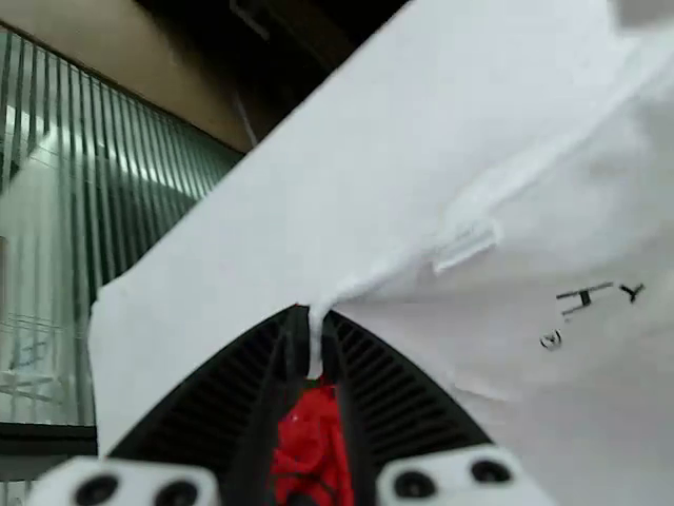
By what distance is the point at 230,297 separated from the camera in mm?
508

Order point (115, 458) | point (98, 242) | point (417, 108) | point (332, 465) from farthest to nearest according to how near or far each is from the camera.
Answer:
point (98, 242) → point (417, 108) → point (332, 465) → point (115, 458)

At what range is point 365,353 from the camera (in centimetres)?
8.7

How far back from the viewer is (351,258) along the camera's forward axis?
1.397ft

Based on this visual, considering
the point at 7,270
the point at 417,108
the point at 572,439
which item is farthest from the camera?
the point at 7,270

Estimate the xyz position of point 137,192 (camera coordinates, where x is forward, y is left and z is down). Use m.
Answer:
(1.037, 0.433, -0.133)

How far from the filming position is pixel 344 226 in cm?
44.4

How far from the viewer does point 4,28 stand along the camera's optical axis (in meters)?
1.04

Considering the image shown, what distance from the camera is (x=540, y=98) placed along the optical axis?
0.37 metres

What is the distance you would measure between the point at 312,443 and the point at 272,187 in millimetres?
282

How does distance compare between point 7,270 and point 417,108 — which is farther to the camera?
point 7,270

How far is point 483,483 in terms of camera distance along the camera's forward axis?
0.06 metres

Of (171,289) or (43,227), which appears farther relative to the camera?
(43,227)

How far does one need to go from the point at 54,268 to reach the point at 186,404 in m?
0.80

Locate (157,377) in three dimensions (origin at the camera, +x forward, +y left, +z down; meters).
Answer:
(0.537, 0.202, 0.140)

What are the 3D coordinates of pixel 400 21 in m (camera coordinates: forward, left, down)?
(0.486, -0.065, -0.236)

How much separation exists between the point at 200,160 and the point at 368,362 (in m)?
1.32

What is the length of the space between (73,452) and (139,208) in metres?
0.58

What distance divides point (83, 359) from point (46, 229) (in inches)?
9.85

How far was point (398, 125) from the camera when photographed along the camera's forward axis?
1.453 feet

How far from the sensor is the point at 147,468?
0.196 feet

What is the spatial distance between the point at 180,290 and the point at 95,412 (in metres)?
0.21

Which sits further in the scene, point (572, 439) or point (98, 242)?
point (98, 242)
